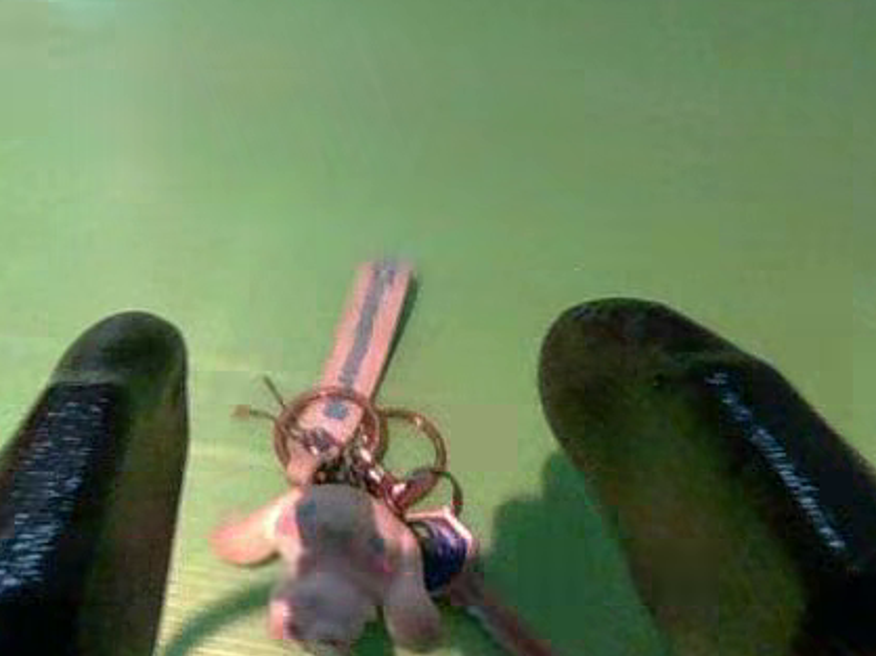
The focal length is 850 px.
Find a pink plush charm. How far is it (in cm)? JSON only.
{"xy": [346, 550], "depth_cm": 18.3}
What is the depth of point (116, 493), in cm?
6.7
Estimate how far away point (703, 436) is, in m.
0.072
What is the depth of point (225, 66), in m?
0.294
